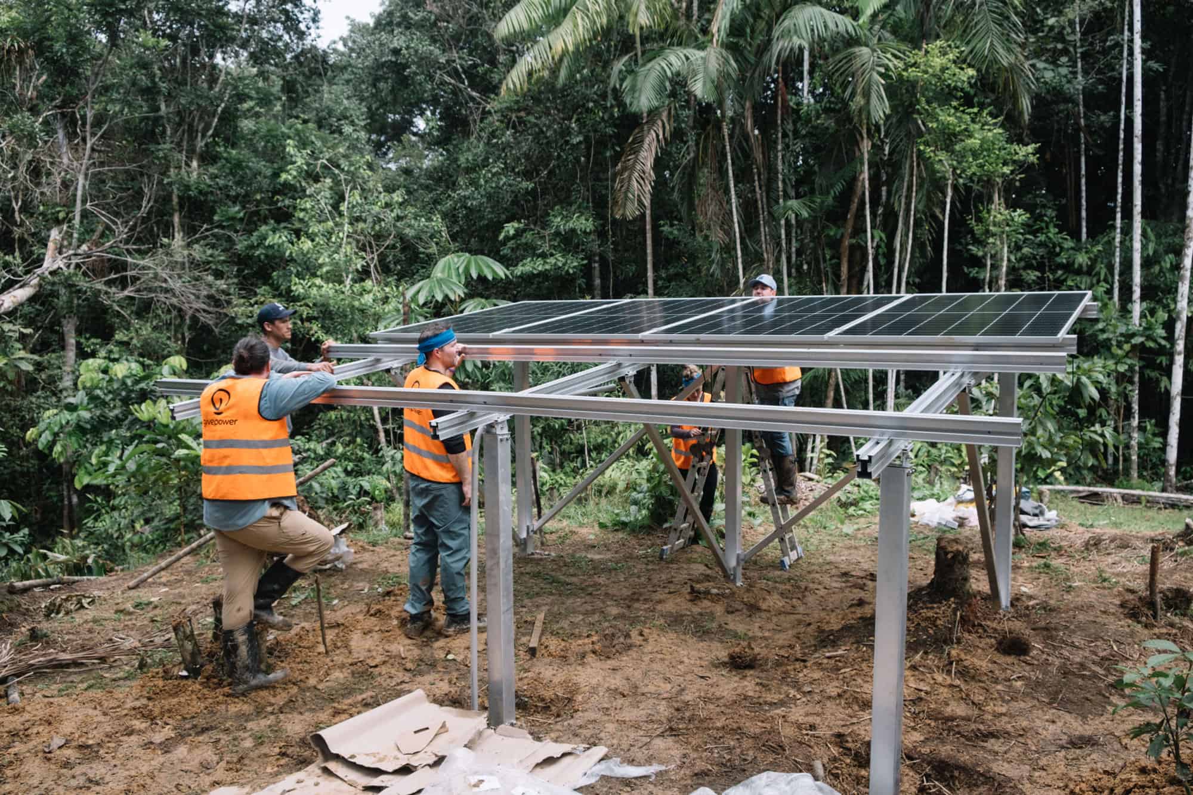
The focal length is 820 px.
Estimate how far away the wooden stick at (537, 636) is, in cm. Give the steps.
Edge pixels: (541, 611), (531, 656)
True size ≈ 32.5 cm
Size in the image = √((541 − 531)² + (656 − 611)²) = 46 px
Depth = focal length × true size ÷ size in the image = 820 × 32.5 ÷ 46 = 579.3 cm
